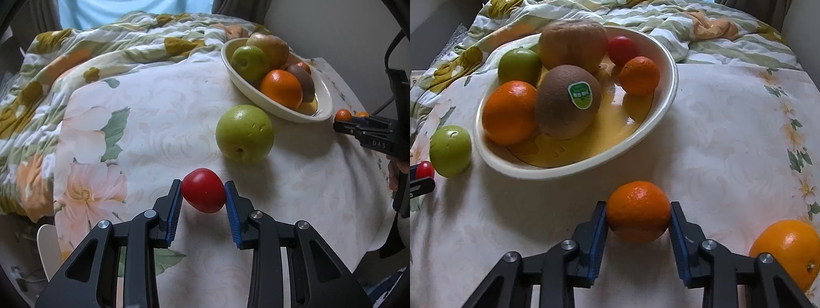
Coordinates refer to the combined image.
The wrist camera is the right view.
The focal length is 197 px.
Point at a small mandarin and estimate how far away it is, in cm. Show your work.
Position in the image: (639, 211)
Edge pixels: (606, 211), (670, 211)
Span in pixels = 670 - 606 = 64 px
Physical span ≈ 3.5 cm
Depth = focal length * physical span / span in pixels = 197 * 3.5 / 64 = 10.8 cm
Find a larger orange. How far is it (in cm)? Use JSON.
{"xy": [787, 253], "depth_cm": 7.6}
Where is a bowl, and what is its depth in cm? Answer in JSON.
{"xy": [640, 129], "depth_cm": 12.5}
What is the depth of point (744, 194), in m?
0.137
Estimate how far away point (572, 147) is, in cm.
15.3
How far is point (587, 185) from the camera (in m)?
0.144
